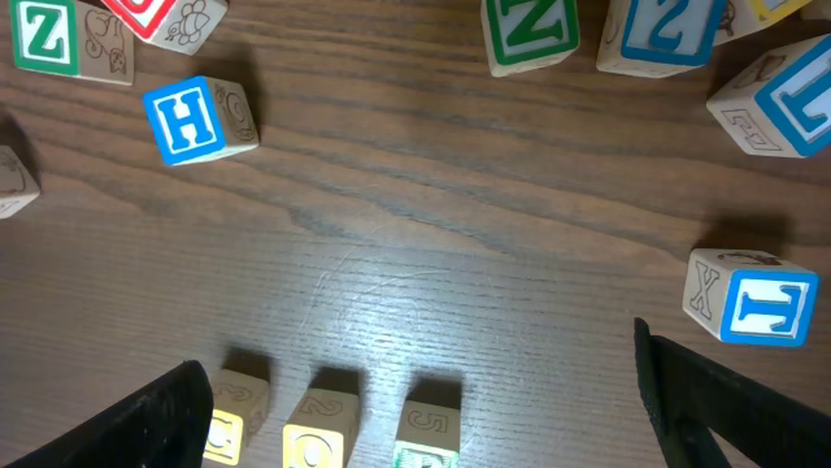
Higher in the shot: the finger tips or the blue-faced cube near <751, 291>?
The blue-faced cube near <751, 291>.
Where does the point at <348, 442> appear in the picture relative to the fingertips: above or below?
Below.
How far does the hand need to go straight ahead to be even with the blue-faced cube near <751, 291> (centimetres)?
6.3 centimetres.
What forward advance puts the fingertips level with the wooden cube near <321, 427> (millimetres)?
71 millimetres.
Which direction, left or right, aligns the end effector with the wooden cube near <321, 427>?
Left.
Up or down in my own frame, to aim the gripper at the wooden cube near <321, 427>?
Down.
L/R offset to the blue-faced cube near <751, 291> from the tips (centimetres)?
Right by 12.8 centimetres.
